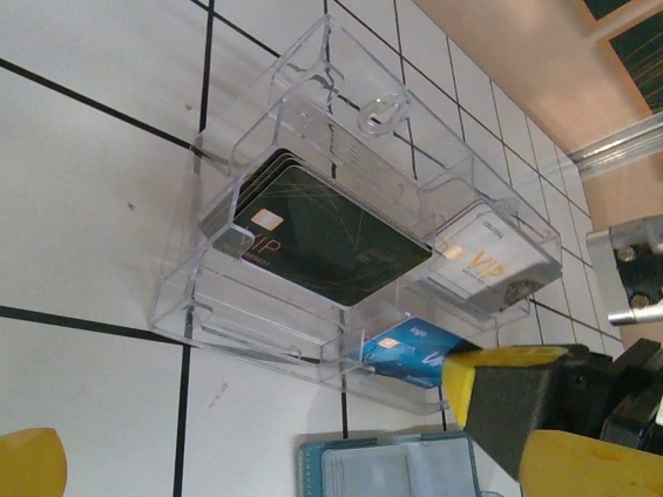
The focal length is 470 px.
Would telling the robot to swing its gripper rightward in the camera frame send it toward it or away from it, with respect to the blue credit card located at x=411, y=349?
A) toward it
B) away from it
Answer: A)
From the camera's view, is it false that the blue credit card located at x=411, y=349 is to the right of the gripper?
A) no
B) yes
Answer: A)
Which side should I shove the white VIP card located at x=488, y=260 from, left or right, so it slides out of the frame across the more distant side edge?
A) right
B) left
Answer: A)
